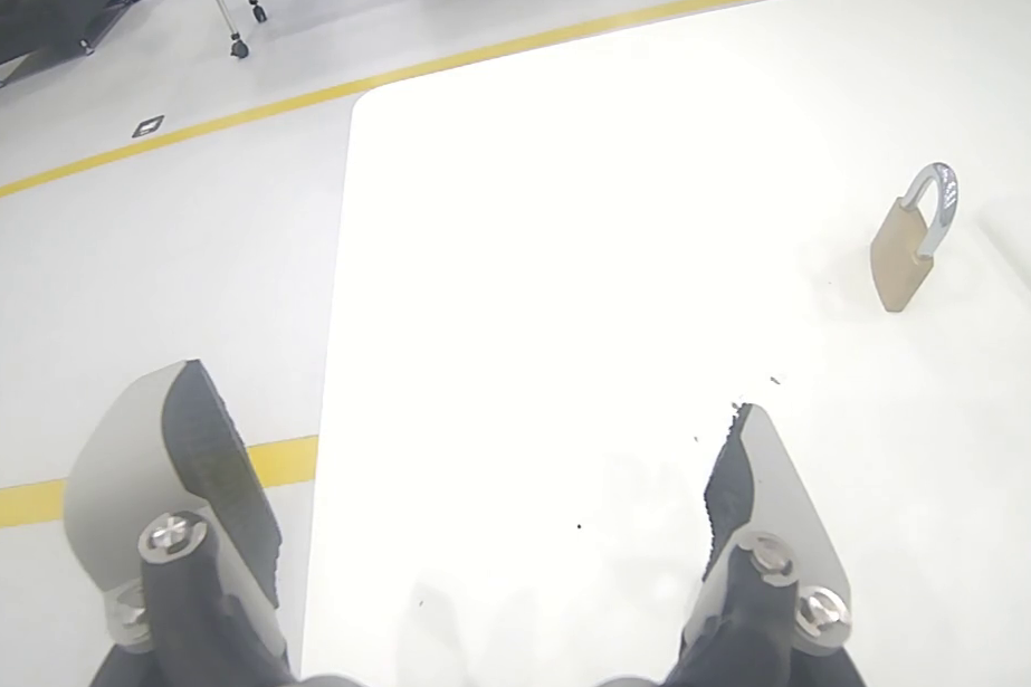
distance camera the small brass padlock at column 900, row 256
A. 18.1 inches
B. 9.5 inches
B. 9.5 inches

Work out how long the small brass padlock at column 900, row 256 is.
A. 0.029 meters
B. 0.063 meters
B. 0.063 meters

